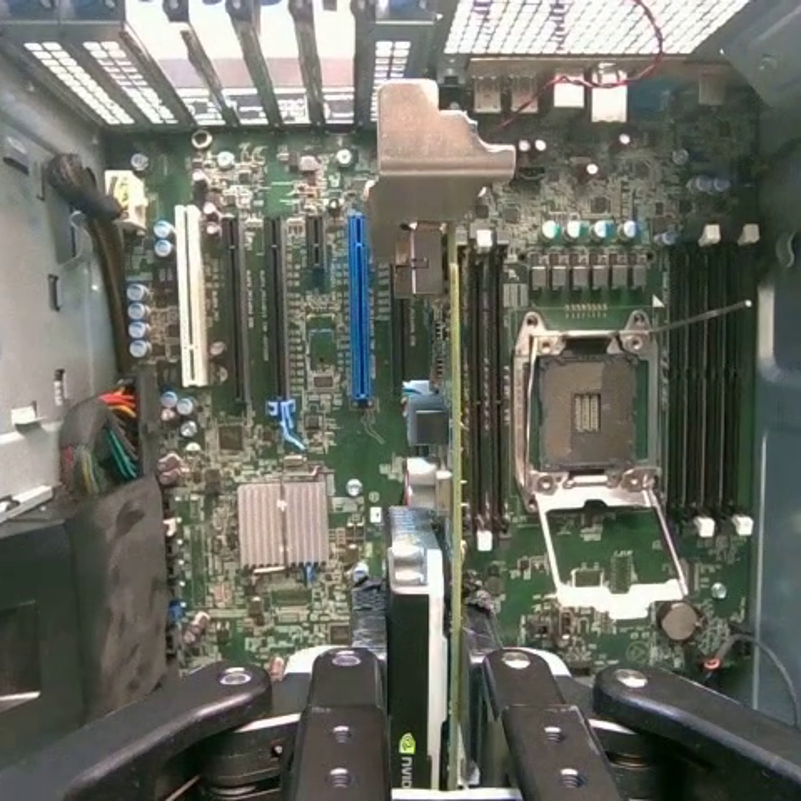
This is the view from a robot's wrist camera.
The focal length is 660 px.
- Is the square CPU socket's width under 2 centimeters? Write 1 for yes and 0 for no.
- 0
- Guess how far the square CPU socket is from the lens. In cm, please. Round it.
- around 34 centimeters
